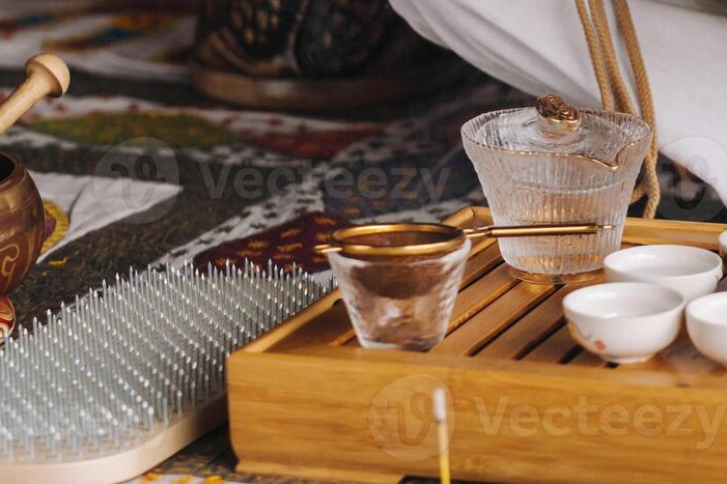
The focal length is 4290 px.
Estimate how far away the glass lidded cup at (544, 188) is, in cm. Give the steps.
Edges: (461, 142), (652, 142)
True size ~ 10.6 cm
Apparent size = 652 - 461 = 191 px
Depth = focal length * true size / apparent size = 4290 * 10.6 / 191 = 238.1 cm
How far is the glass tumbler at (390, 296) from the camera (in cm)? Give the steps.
Edges: (327, 255), (468, 255)
True size ~ 7.4 cm
Apparent size = 468 - 327 = 141 px
Depth = focal length * true size / apparent size = 4290 * 7.4 / 141 = 225.1 cm
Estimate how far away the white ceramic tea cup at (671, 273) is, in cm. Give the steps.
Edges: (605, 258), (718, 288)
True size ~ 6.3 cm
Apparent size = sqrt((718 - 605)**2 + (288 - 258)**2) = 117 px
Depth = focal length * true size / apparent size = 4290 * 6.3 / 117 = 231.0 cm
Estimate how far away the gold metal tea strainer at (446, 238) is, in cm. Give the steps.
Edges: (330, 237), (611, 228)
True size ~ 14.9 cm
Apparent size = sqrt((611 - 330)**2 + (237 - 228)**2) = 281 px
Depth = focal length * true size / apparent size = 4290 * 14.9 / 281 = 227.5 cm
